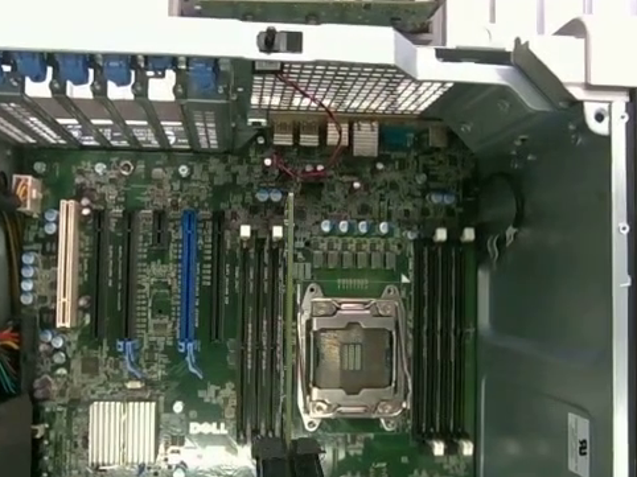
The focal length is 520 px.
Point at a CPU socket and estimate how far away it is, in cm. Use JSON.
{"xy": [352, 356], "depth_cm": 36.8}
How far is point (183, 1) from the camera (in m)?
0.323
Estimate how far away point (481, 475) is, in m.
0.364
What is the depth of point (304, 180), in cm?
37.1
